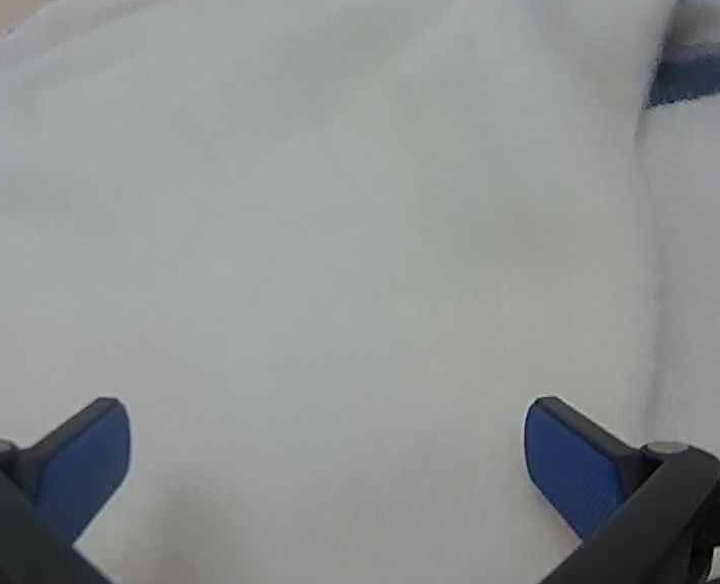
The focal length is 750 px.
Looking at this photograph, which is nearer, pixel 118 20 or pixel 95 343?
pixel 95 343

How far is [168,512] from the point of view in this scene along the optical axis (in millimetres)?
216

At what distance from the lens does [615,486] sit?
0.102 metres

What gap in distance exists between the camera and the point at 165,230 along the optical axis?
1.006 feet

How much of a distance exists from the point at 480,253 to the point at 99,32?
13.11 inches

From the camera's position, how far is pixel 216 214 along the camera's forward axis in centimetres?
30.3

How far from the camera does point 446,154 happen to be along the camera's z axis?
10.71 inches

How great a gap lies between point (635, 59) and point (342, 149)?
12.4 centimetres

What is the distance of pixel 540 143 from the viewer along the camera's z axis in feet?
0.854

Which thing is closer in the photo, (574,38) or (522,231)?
(522,231)

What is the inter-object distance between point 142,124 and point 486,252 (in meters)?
0.205

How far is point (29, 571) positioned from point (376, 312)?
0.614ft

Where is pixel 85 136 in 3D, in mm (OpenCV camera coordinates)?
(-146, -81, 375)

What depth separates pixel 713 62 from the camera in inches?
10.84

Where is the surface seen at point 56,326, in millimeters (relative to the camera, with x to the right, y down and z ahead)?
(-123, 16, 289)

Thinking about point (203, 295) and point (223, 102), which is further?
point (223, 102)

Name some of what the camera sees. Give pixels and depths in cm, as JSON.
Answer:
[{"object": "large fuzzy white sweater", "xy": [275, 170], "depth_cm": 30.6}]

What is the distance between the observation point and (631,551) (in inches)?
2.81
